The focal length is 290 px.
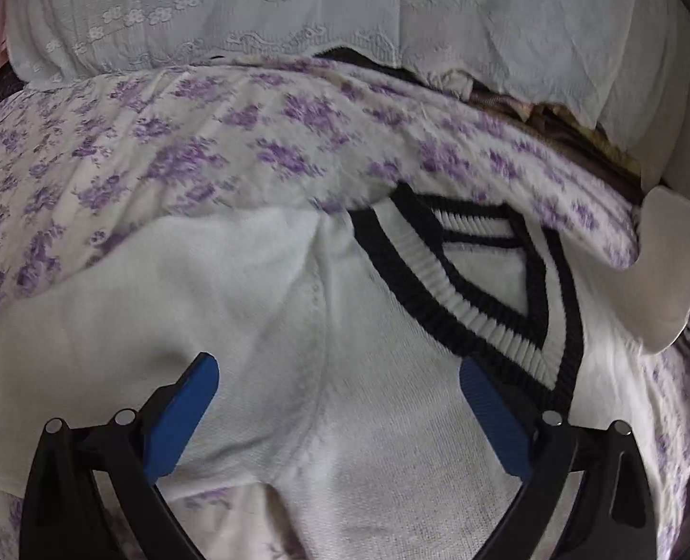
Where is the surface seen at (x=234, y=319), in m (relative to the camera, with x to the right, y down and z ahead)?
(-0.054, 0.020, 0.137)

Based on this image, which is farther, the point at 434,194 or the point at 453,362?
the point at 434,194

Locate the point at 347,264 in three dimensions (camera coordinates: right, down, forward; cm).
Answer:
(0.2, -1.0, 18.1)

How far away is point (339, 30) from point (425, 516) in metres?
0.61

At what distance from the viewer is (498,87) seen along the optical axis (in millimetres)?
407

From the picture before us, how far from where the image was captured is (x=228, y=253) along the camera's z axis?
153 millimetres

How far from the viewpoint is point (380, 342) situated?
153 mm

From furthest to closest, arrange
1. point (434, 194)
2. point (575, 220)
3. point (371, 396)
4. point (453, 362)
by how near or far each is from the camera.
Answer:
point (575, 220) → point (434, 194) → point (453, 362) → point (371, 396)

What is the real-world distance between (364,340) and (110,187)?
0.23 m

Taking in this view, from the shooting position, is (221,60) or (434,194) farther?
(221,60)

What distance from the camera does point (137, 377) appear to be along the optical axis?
106mm

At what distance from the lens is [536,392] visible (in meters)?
0.15

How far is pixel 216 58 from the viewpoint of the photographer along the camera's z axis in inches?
14.55

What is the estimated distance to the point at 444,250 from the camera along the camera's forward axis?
0.21 meters

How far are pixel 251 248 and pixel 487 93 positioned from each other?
0.56 metres

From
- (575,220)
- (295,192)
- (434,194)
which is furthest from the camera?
(575,220)

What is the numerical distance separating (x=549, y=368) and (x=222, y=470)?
207 millimetres

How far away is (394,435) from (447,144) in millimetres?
313

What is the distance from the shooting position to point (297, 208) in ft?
0.62

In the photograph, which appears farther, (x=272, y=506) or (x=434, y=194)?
(x=434, y=194)

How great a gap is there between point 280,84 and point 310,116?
7.7cm

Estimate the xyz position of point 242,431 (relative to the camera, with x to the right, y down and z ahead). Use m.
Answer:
(-0.043, 0.065, 0.108)

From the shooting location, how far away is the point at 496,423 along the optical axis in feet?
0.24
